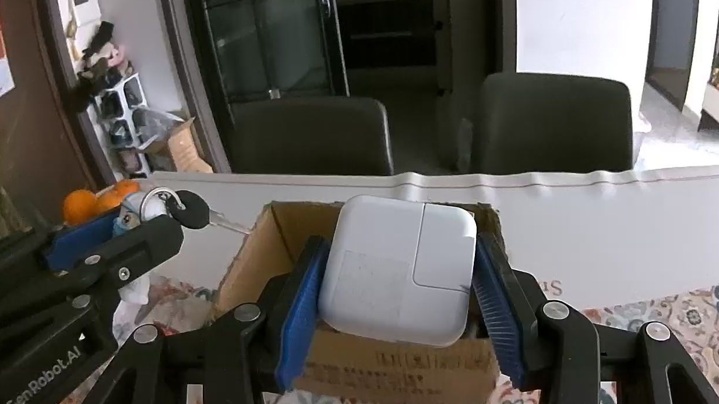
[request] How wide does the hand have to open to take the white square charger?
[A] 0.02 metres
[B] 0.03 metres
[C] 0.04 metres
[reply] [C]
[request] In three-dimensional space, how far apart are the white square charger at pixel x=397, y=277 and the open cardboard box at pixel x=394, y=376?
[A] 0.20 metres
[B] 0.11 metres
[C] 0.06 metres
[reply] [A]
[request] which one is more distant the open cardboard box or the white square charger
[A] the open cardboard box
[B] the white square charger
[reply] [A]
